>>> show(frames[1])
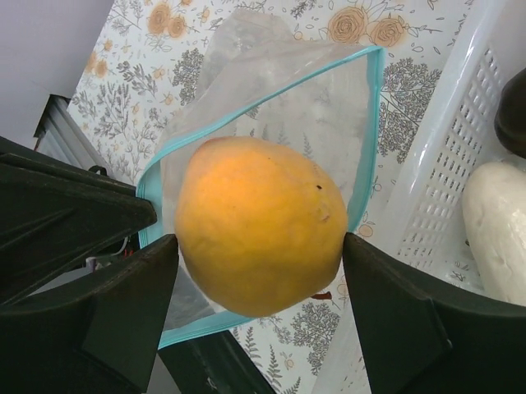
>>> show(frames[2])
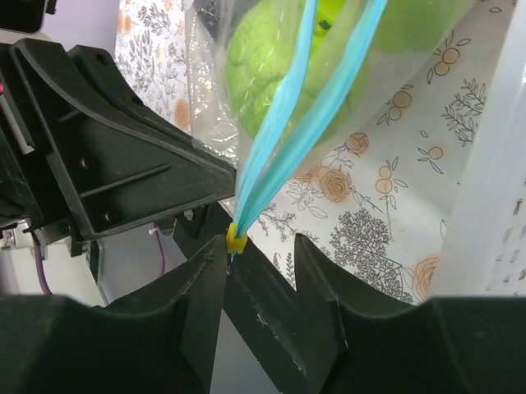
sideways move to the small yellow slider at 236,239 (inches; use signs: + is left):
0.4
